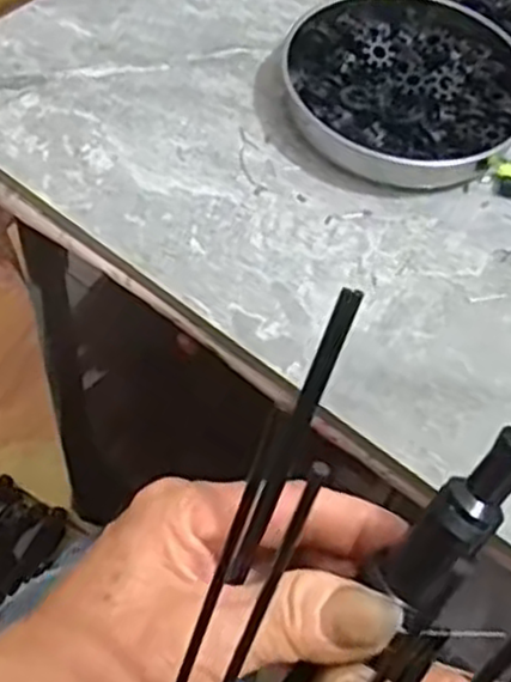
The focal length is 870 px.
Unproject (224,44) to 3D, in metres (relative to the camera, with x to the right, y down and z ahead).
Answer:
(-0.019, -0.183, 0.528)

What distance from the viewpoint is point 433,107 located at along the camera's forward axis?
479 millimetres

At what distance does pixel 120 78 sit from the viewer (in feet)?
1.643

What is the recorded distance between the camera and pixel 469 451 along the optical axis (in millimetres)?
390

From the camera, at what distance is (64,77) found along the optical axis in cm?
49.8

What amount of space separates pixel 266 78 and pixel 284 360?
19.6 cm

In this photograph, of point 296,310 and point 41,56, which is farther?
point 41,56

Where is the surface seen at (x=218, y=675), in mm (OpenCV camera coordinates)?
(-10, 93, 244)

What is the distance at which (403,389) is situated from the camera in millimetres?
406

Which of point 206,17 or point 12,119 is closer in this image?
point 12,119

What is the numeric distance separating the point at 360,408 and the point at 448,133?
0.175 m

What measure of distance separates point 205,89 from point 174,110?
0.027 m

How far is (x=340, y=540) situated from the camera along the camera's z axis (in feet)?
0.883

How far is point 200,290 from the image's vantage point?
42.7 cm

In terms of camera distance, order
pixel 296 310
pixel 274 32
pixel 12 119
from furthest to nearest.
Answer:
1. pixel 274 32
2. pixel 12 119
3. pixel 296 310

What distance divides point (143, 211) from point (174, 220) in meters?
0.017

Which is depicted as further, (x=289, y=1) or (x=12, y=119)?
(x=289, y=1)

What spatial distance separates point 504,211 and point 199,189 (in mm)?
167

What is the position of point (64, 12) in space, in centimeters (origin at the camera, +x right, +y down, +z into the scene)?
(-11.8, -20.3, 52.7)

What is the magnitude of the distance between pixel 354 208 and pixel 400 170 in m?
0.035

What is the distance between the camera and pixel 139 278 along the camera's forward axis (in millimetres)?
432

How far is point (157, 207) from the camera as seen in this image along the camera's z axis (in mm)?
450

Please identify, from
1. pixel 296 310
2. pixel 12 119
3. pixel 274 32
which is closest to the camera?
pixel 296 310
